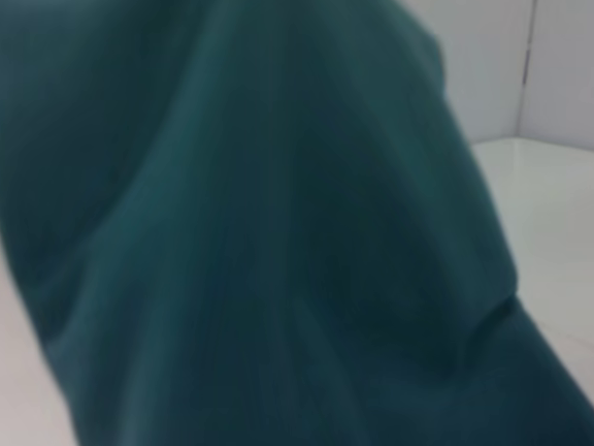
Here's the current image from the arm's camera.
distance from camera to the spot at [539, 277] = 522 millimeters.
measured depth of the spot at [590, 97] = 990 millimeters.
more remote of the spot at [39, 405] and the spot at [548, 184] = The spot at [548, 184].
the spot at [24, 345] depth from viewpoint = 392 millimeters.
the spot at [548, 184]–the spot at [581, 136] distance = 233 millimeters.
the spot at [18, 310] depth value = 438 millimeters.
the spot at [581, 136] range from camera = 1011 millimeters.
